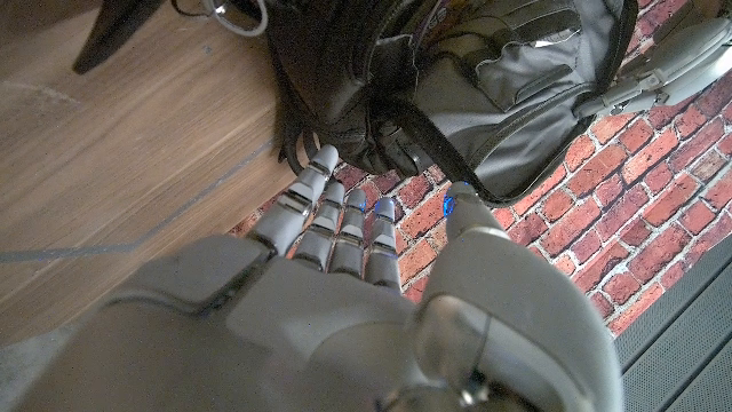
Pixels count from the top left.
The backpack at (459, 79) from the point at (571, 236), distance? I need it in inches.
Answer: 26.1 inches.
I'd like to know which is nearer the camera: the backpack at (459, 79) or the point at (634, 248).
Answer: The backpack at (459, 79).
hey which is further back, the point at (514, 72) or the point at (368, 167)
Answer: The point at (368, 167).
Camera-wise, the point at (630, 157) or the point at (198, 165), which is closer?
Answer: The point at (198, 165).
Estimate the camera's range to the point at (225, 45). I need it in inches.
Answer: 8.8 inches.
please estimate depth for the point at (571, 236)
I need it in inches.
Answer: 27.6 inches.
